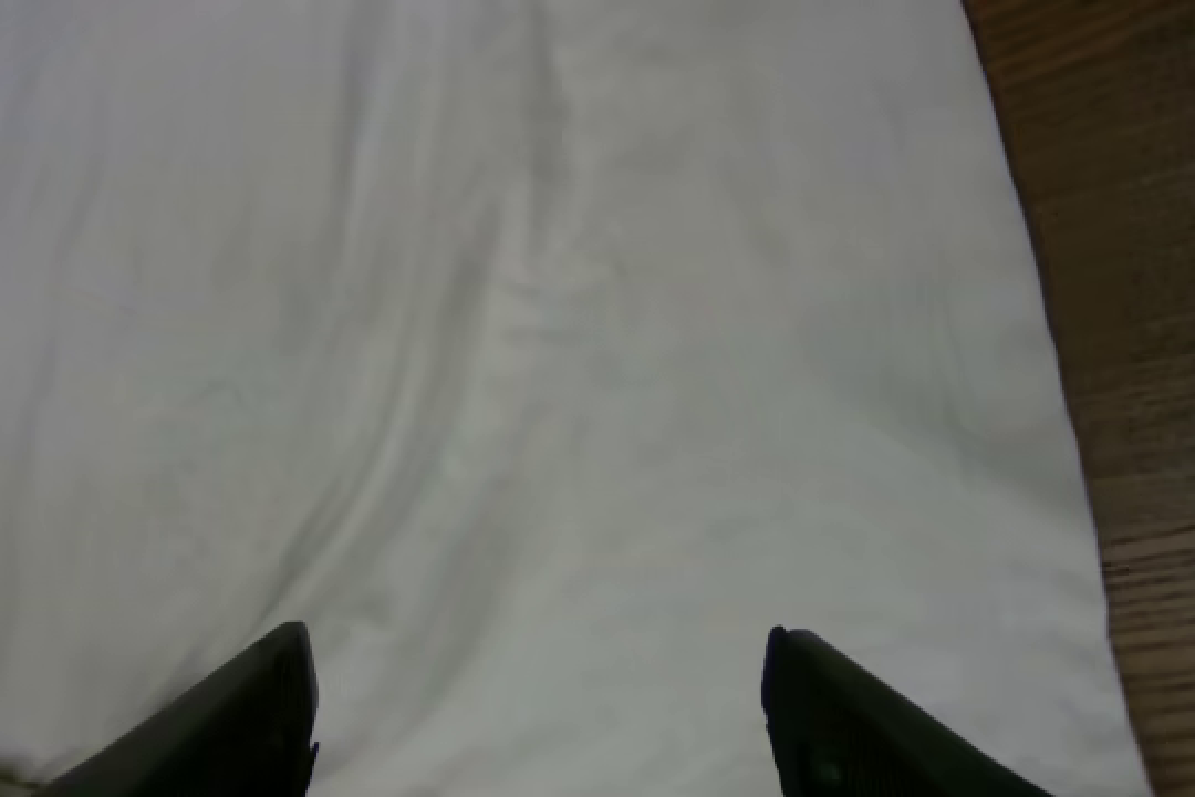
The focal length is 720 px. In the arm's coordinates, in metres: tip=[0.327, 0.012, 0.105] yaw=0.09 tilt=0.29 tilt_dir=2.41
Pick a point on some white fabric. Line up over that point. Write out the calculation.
White fabric: at (461, 328)
Where the gripper would land: (637, 432)
Gap right in the picture ≈ -0.053 m
Gap up in the picture ≈ 0.028 m
Picture right, in the arm's axes = (cos(yaw), sin(yaw)) = (cos(0.09), sin(0.09)) = (0.996, 0.090)
Picture up, in the arm's axes = (-sin(yaw), cos(yaw)) = (-0.090, 0.996)
Move = gap right × picture right + gap up × picture up = -0.053 × (0.996, 0.090) + 0.028 × (-0.090, 0.996) = (-0.055, 0.023) m
Goal = tip + move = (0.327, 0.012) + (-0.055, 0.023) = (0.272, 0.035) m
Length of the move = √((-0.055)² + 0.023²) = 0.060 m
Lined up to begin with (within 0.02 m)? 0.060 ≥ 0.02, so no
